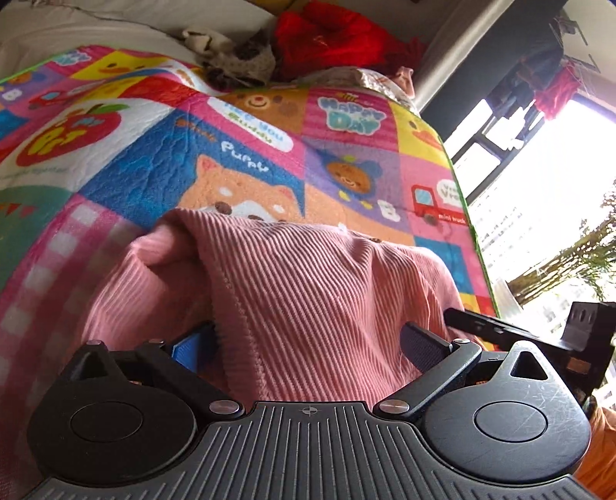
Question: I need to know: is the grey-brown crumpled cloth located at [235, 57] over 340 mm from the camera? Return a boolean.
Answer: true

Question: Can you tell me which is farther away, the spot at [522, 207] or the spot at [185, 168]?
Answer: the spot at [522, 207]

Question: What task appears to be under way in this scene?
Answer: Fabric is being handled with grippers, perhaps to fold or tidy it.

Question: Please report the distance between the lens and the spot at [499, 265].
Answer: 2264 mm

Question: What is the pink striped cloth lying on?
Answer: A colourful cartoon-patterned cover

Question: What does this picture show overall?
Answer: A black gripper reaches toward a pink striped cloth lying on a colourful cartoon-patterned cover, with more crumpled fabrics behind and a bright window to the right.

